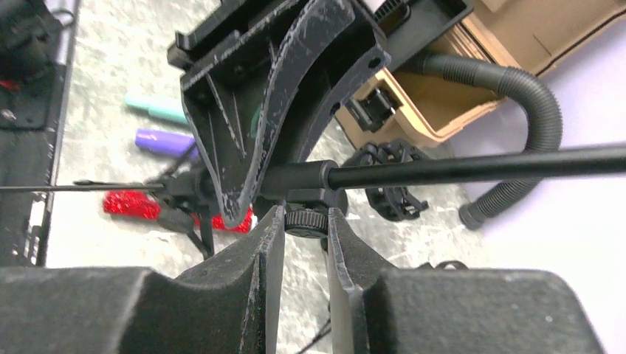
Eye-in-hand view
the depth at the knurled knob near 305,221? 0.142 m
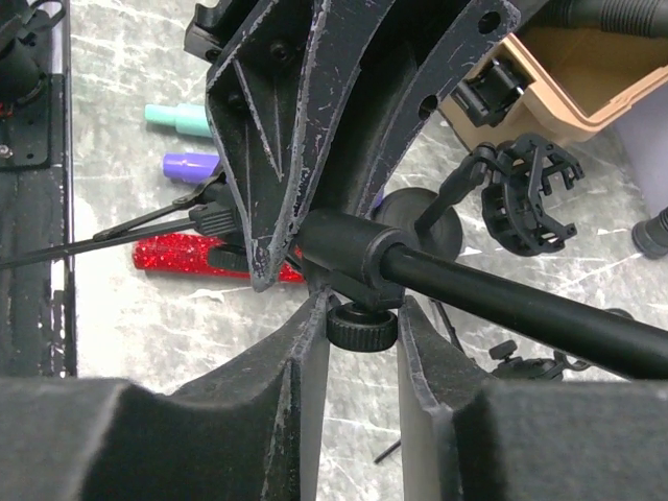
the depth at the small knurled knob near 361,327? 0.128 m
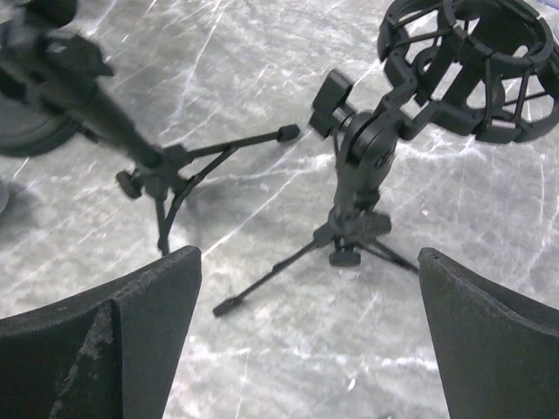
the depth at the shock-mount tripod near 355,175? 0.148 m
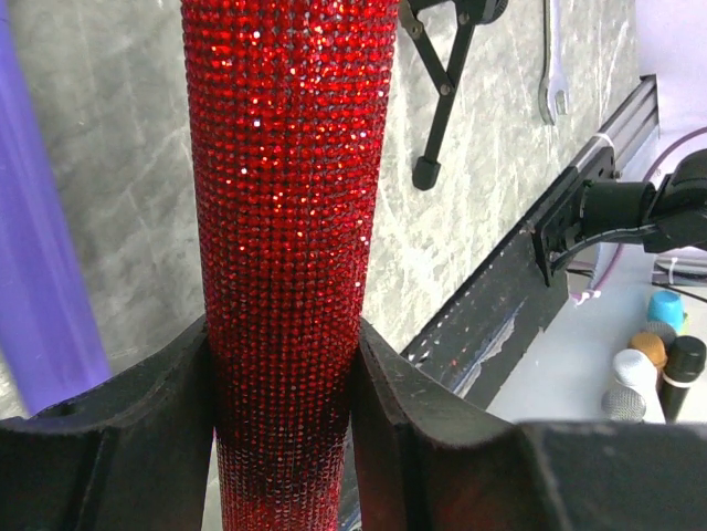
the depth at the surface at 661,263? 0.795 m
